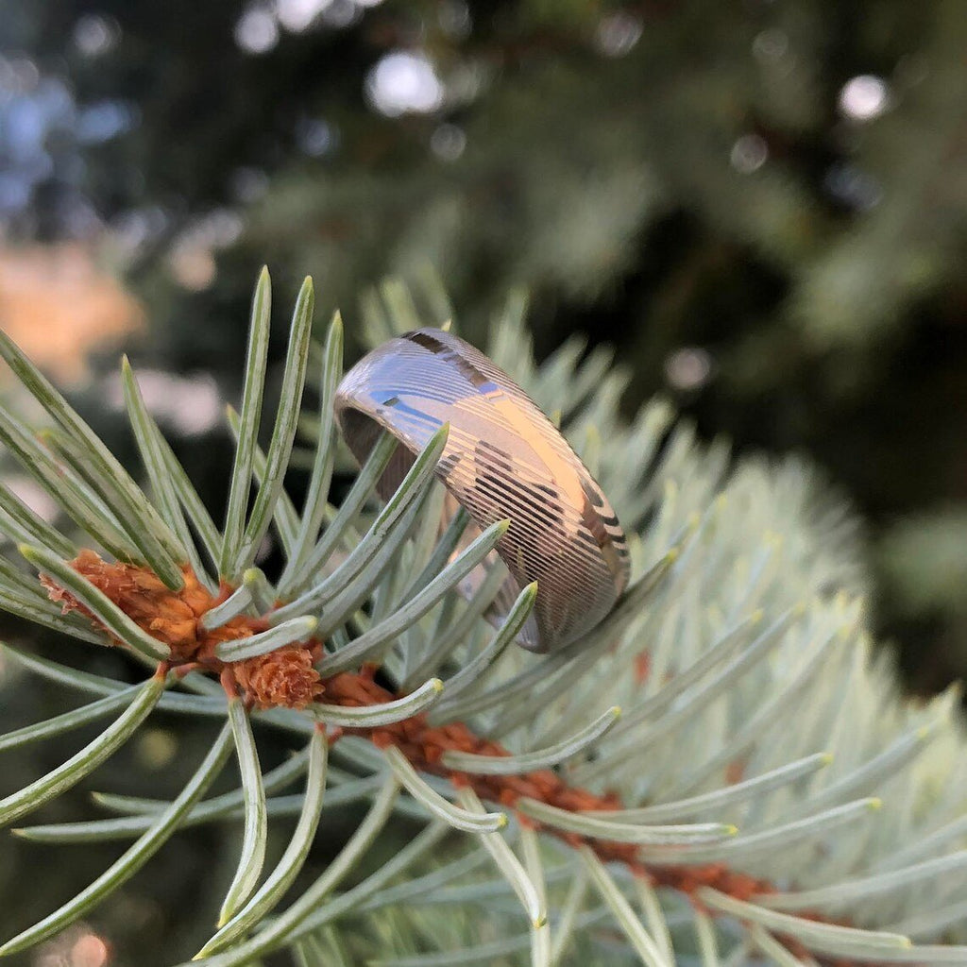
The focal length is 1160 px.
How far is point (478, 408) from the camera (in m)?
0.069
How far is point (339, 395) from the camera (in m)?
0.070
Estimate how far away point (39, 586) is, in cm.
6.6
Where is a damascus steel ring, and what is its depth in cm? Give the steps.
Location: (495, 474)
Edges: (381, 347), (611, 607)
Size in pixels = sqrt((611 - 381)**2 + (607 - 347)**2) = 347 px
Real size ~ 2.1 cm
Depth = focal length * real size / size in pixels = 1160 * 2.1 / 347 = 7.0 cm
